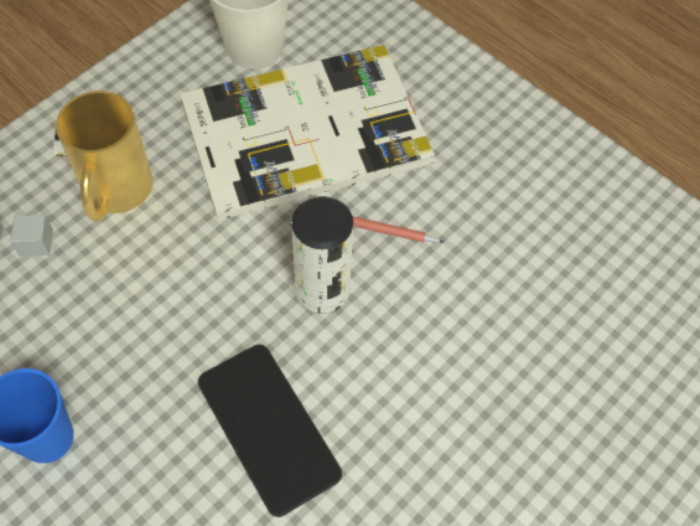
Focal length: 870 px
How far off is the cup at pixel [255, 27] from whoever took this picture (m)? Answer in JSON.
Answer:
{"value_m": 0.922}
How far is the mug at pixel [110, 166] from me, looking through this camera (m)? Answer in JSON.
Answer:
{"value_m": 0.827}
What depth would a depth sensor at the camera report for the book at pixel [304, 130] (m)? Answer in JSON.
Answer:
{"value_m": 0.936}
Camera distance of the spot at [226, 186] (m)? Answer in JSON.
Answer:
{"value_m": 0.900}
